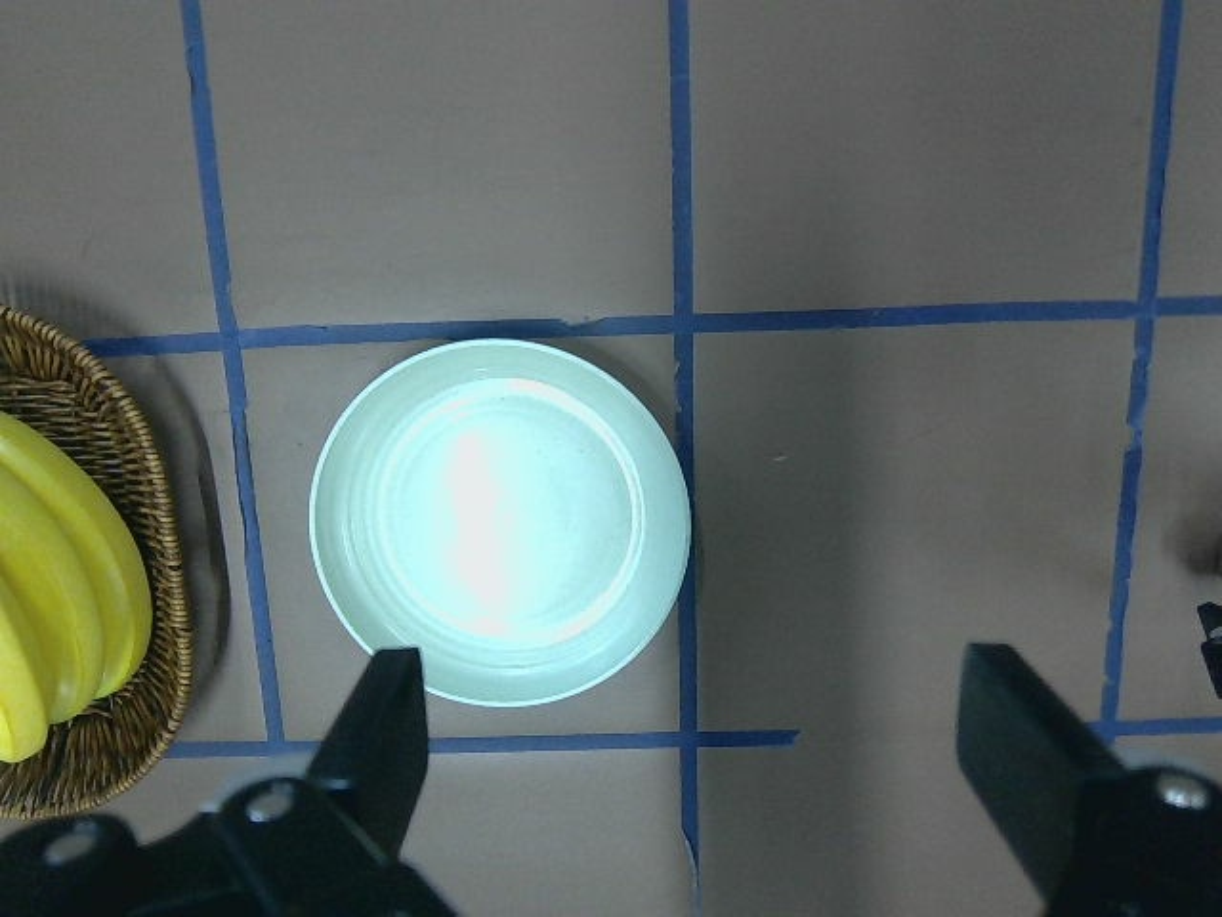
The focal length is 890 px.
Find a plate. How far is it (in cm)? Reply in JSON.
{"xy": [503, 514], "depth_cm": 48.2}
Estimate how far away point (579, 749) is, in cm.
51.8
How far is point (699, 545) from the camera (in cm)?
49.1
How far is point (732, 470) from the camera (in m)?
0.482
